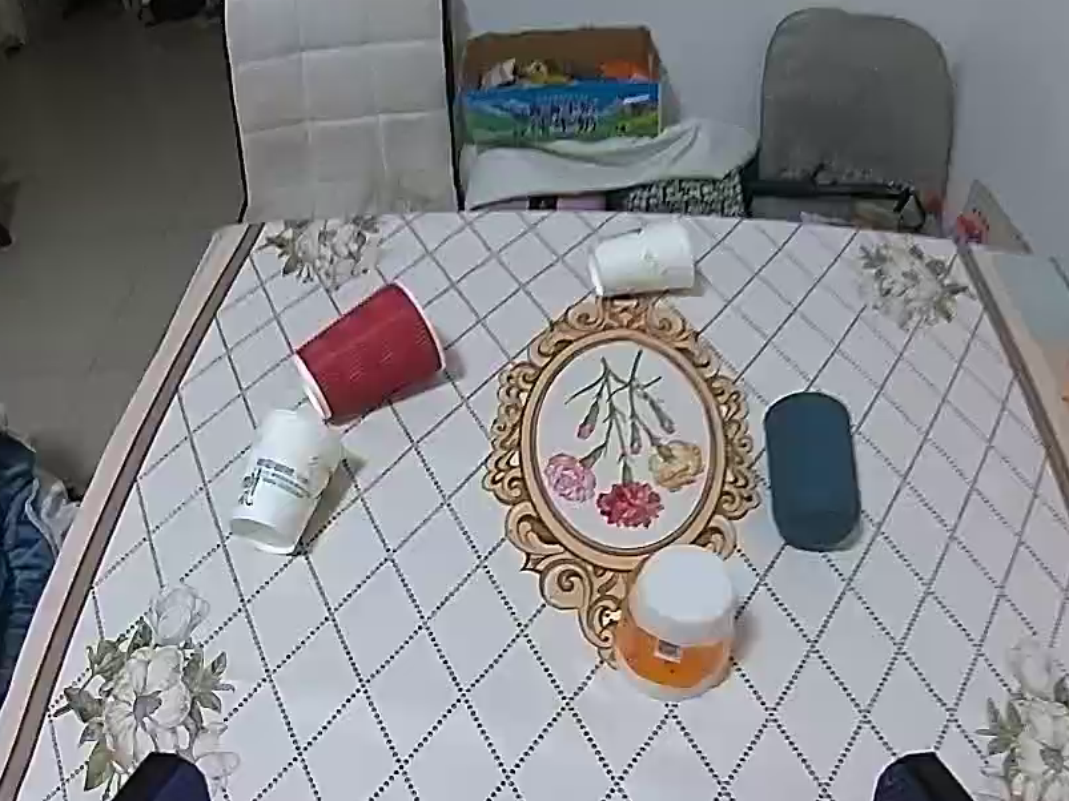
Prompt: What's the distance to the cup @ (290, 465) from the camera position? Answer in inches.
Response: 22.0 in from the camera.

